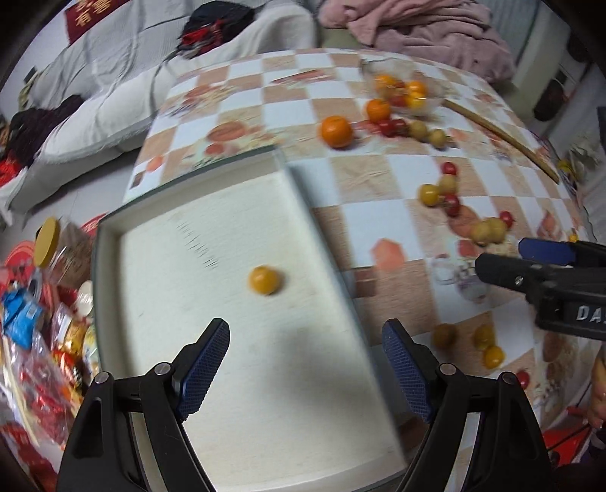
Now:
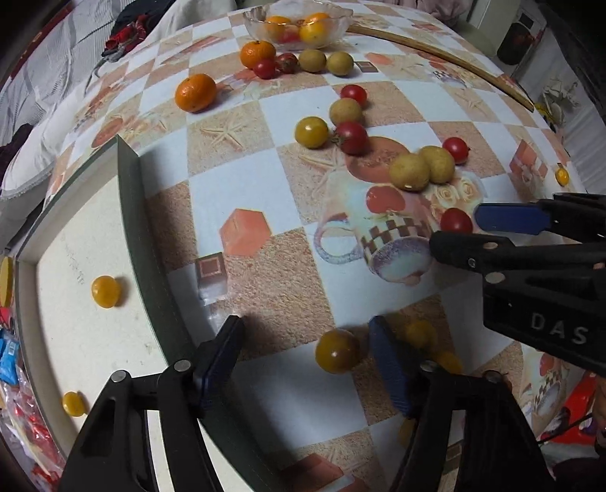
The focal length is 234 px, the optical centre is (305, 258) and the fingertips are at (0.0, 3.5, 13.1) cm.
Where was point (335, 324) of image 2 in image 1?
[439, 322]
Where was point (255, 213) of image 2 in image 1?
[396, 243]
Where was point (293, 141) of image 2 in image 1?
[414, 197]
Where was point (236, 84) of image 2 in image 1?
[362, 132]
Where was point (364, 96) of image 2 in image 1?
[457, 173]
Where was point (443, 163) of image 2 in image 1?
[500, 230]
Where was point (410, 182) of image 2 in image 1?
[483, 240]
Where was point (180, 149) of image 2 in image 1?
[325, 176]
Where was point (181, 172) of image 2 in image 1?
[331, 197]
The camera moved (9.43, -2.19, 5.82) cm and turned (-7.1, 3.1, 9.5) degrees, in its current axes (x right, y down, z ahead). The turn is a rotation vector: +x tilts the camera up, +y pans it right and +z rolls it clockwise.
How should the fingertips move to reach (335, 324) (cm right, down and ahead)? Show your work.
In image 1: (439, 322)
Lens distortion: too large to triangulate
Depth by eye ≈ 12.3 cm
Right of the camera = (x - centre x) × depth / focal length = (335 - 305) × 12.3 / 234 = 1.6 cm
Down from the camera = (y - centre y) × depth / focal length = (324 - 258) × 12.3 / 234 = 3.5 cm
From the fingertips = (right, down, depth) - fingertips = (1.6, 3.5, 12.3) - (0.0, 3.5, 13.1) = (1.6, 0.0, -0.8) cm
If I closed now, would that point be between the fingertips? yes
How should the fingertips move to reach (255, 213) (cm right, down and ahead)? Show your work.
In image 1: (396, 243)
Lens distortion: small
Without the rotation = (396, 243) rotated by (7.1, -3.1, -9.5) degrees = (377, 200)
Shift in x = 377 - 255 = 122 px
Pixels from centre = 377 - 305 = 72 px
Depth = (focal length × move right - pixels from centre × move ahead) / shift = (234 × 9.43 - 72 × 5.82) / 122 = (2206.62 - 419.04) / 122 = 1787.58 / 122 = 14.7 cm
Right of the camera = (x - centre x) × depth / focal length = (255 - 305) × 14.7 / 234 = -3.1 cm
Down from the camera = (y - centre y) × depth / focal length = (213 - 258) × 14.7 / 234 = -2.8 cm
From the fingertips = (right, down, depth) - fingertips = (-3.1, -2.8, 14.7) - (0.0, 3.5, 13.1) = (-3.1, -6.3, 1.6) cm
If I closed now, would that point be between the fingertips? no
